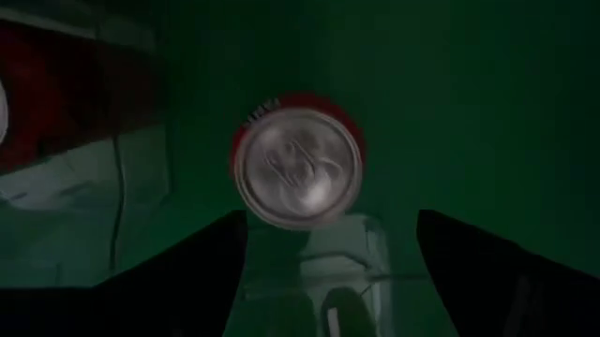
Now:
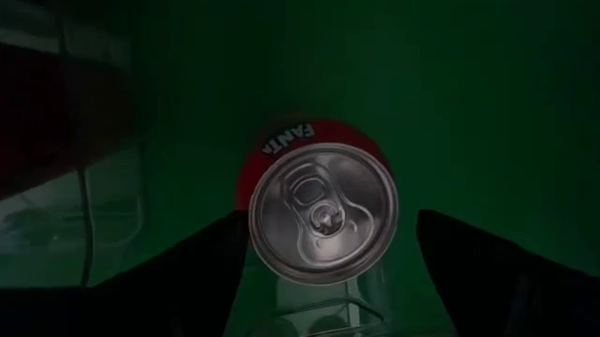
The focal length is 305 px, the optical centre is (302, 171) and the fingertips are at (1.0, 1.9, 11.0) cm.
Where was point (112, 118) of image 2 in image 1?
[141, 96]
